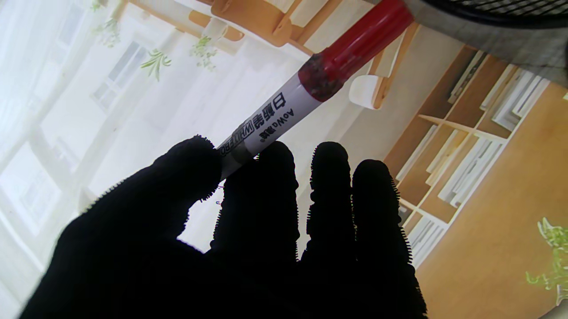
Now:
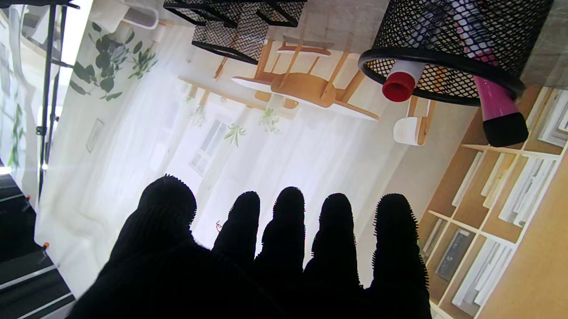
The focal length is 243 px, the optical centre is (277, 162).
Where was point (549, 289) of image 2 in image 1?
[467, 269]
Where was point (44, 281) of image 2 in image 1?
out of view
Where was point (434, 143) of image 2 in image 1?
[390, 109]
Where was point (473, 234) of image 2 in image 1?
[410, 210]
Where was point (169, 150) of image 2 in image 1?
[65, 73]
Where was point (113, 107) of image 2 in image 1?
out of view
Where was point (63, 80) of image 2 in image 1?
out of view
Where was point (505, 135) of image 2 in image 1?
moved
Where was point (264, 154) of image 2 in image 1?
[193, 95]
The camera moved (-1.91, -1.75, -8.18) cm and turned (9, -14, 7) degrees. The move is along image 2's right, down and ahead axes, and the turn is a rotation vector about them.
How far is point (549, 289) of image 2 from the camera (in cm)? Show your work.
In image 1: (467, 269)
Lens distortion: too large to triangulate
Depth by eye ~ 29.0 cm
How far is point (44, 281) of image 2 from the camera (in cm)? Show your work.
In image 1: out of view, so can't triangulate
Depth by eye ~ 206.9 cm
